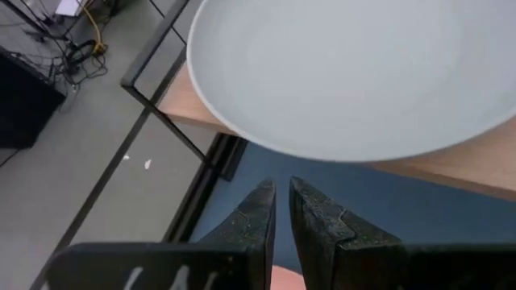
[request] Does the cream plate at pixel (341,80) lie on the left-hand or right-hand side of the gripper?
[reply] right
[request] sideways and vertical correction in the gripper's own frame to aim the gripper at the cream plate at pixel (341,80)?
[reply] right 3.7 centimetres; up 4.1 centimetres
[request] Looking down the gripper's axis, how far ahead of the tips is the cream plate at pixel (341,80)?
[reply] roughly 5.9 centimetres
